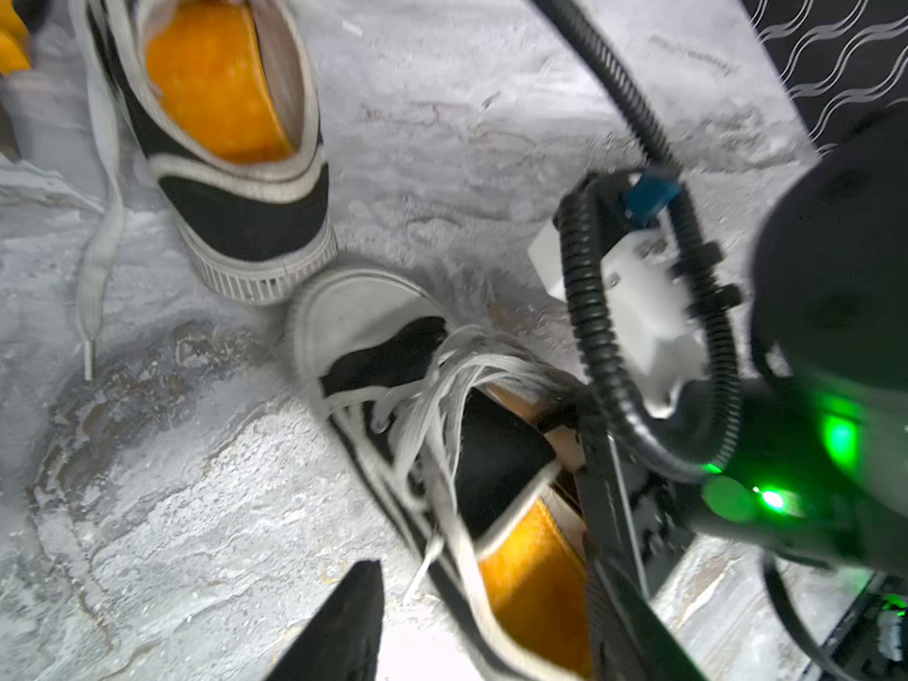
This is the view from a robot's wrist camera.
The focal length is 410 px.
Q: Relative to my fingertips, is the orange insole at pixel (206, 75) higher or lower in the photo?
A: Higher
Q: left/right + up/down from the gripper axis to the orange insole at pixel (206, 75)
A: 5.6 in to the left / 4.3 in up
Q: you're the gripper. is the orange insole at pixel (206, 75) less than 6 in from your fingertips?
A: No
